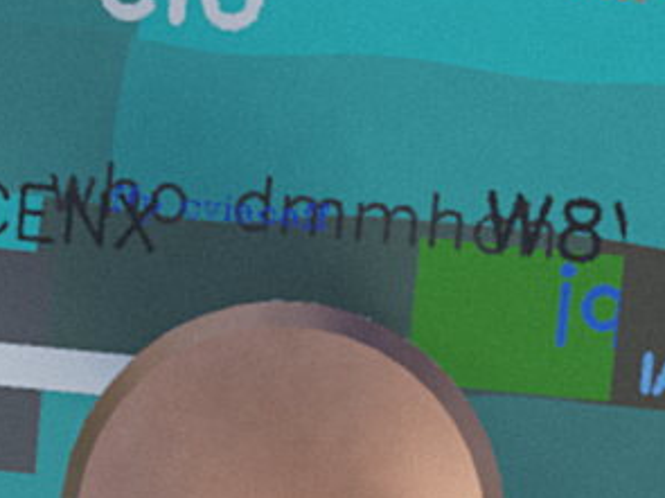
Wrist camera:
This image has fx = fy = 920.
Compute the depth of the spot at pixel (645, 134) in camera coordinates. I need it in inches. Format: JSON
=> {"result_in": 10.2}
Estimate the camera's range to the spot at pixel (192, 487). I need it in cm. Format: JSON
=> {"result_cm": 14.6}
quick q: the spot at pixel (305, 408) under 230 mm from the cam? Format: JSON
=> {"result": true}
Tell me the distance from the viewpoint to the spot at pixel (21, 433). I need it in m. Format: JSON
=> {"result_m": 0.256}
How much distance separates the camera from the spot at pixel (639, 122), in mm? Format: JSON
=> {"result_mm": 260}
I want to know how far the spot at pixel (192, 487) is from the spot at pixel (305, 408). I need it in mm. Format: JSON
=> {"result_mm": 22}
